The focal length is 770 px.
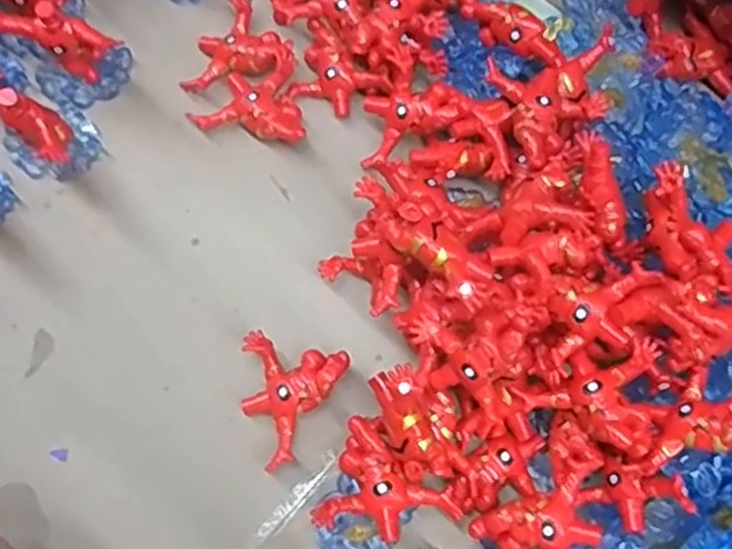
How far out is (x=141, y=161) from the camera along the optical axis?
1.075 feet

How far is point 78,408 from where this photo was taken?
0.967 feet

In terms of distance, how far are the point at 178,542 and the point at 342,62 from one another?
0.202 m

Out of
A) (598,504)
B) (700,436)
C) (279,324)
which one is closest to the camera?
(700,436)

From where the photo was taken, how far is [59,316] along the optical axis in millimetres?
303

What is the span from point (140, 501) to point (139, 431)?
2.5 cm

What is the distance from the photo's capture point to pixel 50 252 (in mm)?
314

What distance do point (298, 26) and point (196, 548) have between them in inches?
8.75

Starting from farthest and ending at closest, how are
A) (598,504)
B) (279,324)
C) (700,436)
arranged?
(279,324) > (598,504) > (700,436)

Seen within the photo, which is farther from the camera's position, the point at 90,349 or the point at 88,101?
the point at 88,101

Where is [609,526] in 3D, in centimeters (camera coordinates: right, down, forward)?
(8.6, 8.9, 27.0)

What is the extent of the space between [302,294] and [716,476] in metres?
0.164

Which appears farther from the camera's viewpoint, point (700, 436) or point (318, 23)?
point (318, 23)

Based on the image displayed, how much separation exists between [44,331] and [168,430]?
62 mm

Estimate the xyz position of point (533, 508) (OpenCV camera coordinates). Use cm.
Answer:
(5.7, 8.0, 26.2)

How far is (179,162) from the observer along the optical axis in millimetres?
328

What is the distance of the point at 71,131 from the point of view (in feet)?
1.046

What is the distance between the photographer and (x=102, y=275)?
1.015 ft

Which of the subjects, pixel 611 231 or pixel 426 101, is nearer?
pixel 611 231

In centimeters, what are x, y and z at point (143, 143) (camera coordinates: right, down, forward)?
(-9.5, -5.6, 33.1)

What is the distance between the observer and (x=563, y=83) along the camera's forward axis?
311 mm

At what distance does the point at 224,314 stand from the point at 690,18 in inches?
9.22

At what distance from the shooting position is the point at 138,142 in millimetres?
331
